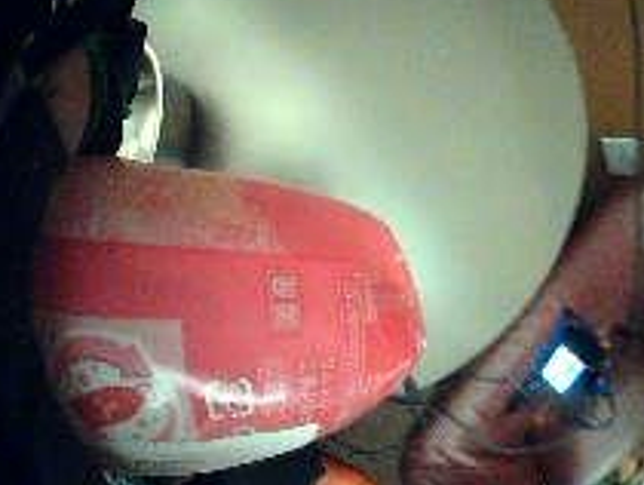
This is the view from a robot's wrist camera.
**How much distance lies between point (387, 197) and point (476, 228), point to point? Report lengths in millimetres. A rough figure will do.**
125

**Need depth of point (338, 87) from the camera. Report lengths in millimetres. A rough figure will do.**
229

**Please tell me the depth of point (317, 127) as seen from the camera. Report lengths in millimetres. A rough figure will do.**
239

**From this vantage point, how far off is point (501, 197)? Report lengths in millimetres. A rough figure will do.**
245

